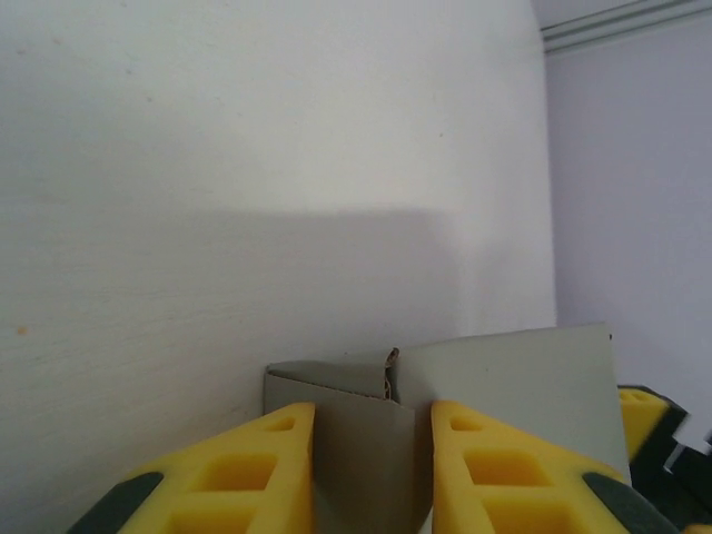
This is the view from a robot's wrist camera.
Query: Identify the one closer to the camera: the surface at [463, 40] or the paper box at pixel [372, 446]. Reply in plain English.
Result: Depth-wise, of the surface at [463, 40] and the paper box at pixel [372, 446], the nearer is the paper box at pixel [372, 446].
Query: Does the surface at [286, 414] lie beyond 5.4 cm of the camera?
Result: Yes.
